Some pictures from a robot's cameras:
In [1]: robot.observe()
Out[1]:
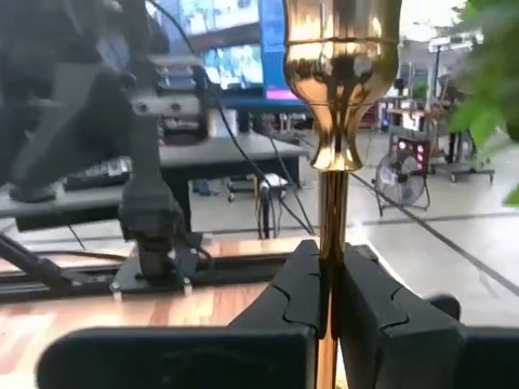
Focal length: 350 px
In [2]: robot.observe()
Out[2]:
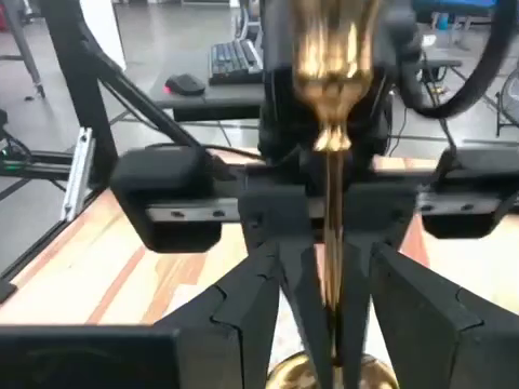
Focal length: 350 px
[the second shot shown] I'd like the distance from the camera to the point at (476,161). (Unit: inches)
5.7 inches

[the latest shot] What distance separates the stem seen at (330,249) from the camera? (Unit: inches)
5.1 inches

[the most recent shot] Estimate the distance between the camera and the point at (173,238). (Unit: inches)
7.4 inches

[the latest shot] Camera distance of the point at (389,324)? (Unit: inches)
3.3 inches

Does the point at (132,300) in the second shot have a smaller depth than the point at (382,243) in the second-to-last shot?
yes

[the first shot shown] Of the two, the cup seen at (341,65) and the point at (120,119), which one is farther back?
the point at (120,119)

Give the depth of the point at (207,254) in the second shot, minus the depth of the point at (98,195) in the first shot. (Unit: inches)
-15.5 inches

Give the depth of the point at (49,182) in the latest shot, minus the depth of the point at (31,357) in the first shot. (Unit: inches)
9.4 inches

